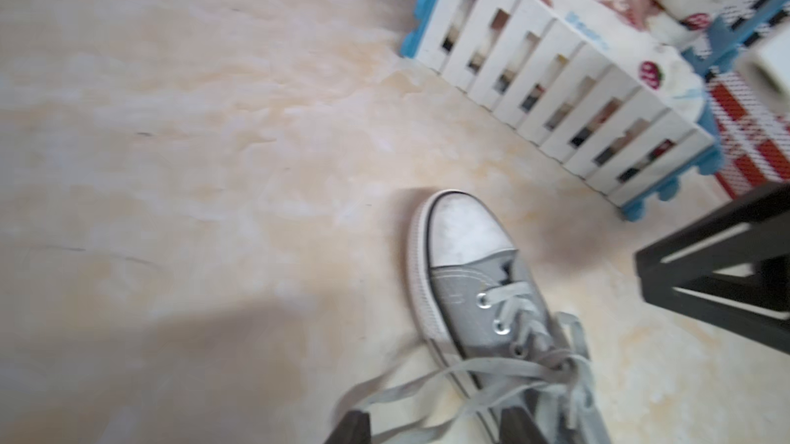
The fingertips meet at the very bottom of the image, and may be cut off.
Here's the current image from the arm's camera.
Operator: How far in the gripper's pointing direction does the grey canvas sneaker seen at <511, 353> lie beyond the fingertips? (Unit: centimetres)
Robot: Roughly 7.6 cm.
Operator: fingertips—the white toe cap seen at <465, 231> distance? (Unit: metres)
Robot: Roughly 0.127 m.
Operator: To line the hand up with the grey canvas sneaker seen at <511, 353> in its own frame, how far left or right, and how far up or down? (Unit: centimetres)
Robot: Right 4.4 cm / down 4.8 cm.
